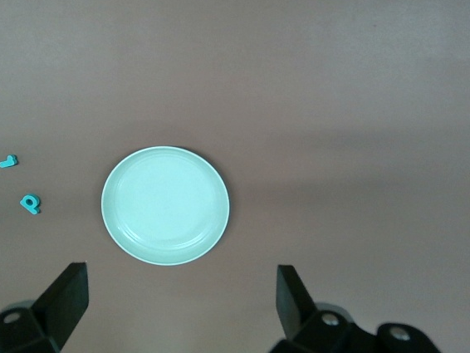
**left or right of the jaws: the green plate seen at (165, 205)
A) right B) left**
B) left

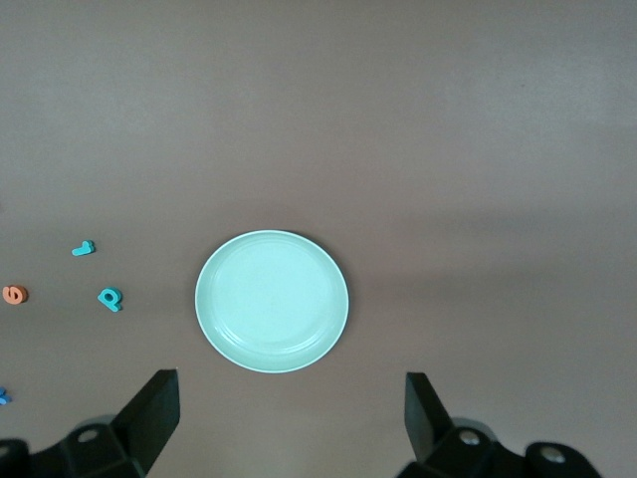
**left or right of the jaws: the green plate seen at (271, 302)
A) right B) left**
B) left

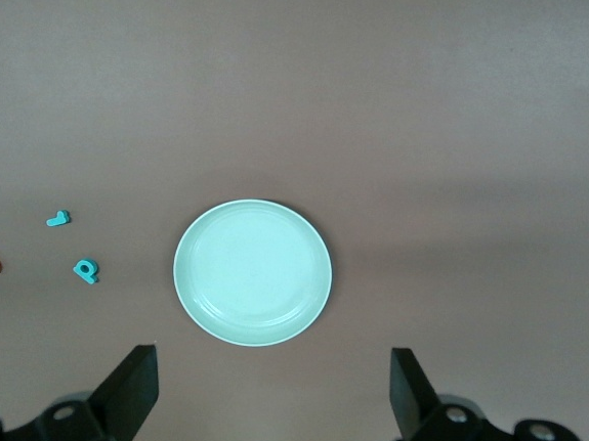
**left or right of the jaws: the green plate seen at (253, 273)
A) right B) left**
B) left

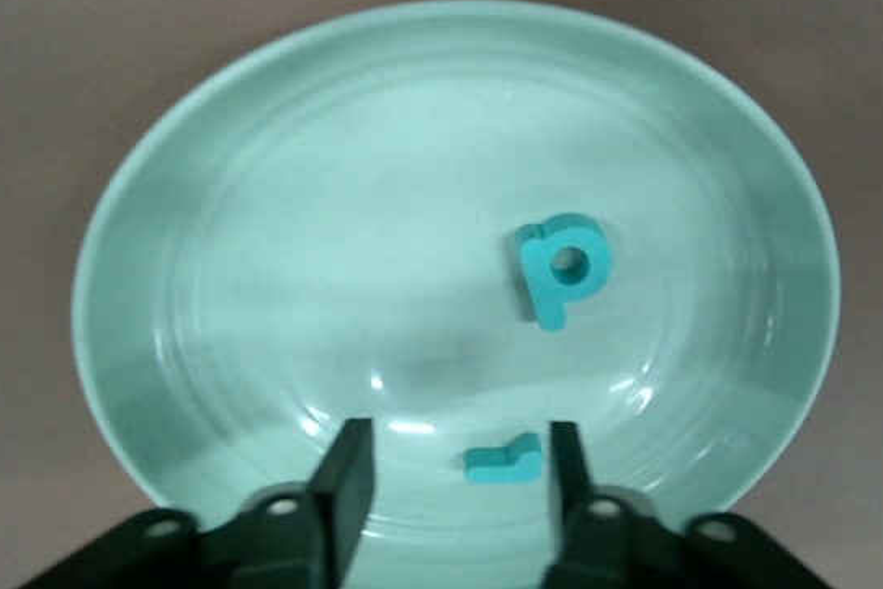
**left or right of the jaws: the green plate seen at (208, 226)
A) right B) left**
B) left

